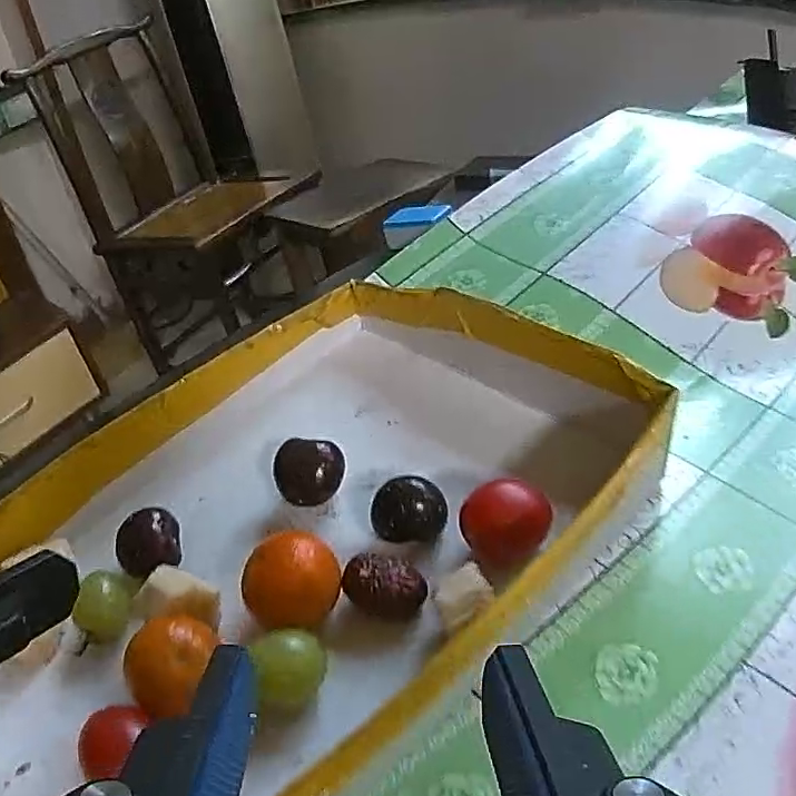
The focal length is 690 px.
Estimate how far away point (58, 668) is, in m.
0.255
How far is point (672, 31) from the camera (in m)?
1.047
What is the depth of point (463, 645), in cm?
17.7
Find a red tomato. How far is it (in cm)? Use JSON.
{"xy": [503, 518], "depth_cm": 23.2}
